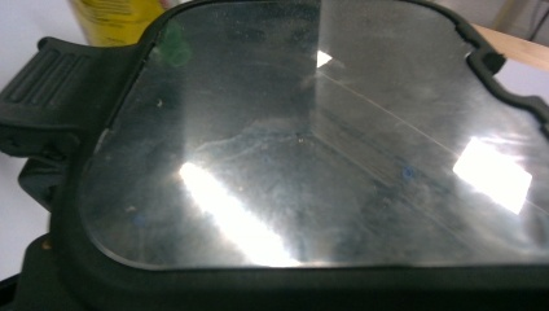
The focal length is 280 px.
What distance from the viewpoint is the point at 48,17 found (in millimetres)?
316

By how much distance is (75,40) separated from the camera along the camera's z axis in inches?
11.27

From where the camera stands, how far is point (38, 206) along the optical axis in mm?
171

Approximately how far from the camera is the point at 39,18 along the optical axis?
0.315 meters

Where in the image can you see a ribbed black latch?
(39, 83)

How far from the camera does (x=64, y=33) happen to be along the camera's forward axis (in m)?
0.295

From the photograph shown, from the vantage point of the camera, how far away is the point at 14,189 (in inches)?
7.02
